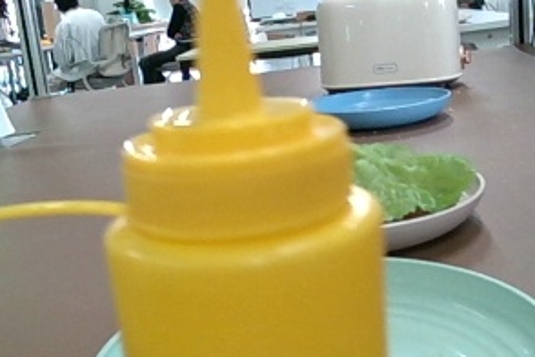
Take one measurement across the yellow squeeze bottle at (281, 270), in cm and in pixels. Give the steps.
Actual size ≈ 4.6 cm
Endpoints: (122, 341), (380, 227)
Apparent size = √((380 - 122)² + (341 - 227)²) = 282 px
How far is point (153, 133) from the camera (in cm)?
11.1
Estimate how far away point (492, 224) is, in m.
0.493
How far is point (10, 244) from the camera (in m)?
0.578
